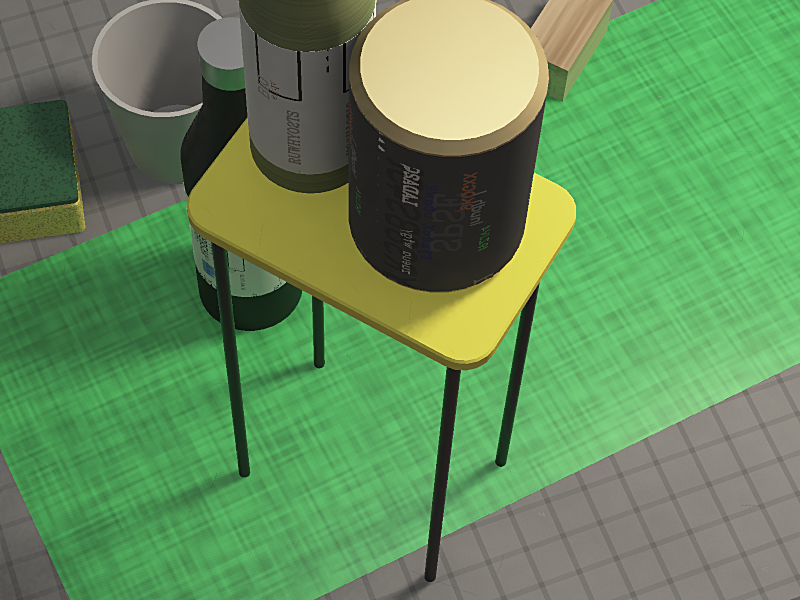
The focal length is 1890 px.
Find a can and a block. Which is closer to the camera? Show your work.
Can: pixel (443, 140), depth ≈ 67.9 cm
Block: pixel (570, 39), depth ≈ 113.5 cm
Depths: 67.9 < 113.5
Answer: can
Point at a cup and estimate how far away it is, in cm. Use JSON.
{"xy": [153, 79], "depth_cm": 111.6}
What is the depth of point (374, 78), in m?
0.69
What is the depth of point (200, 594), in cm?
99.4
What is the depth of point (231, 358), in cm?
90.2
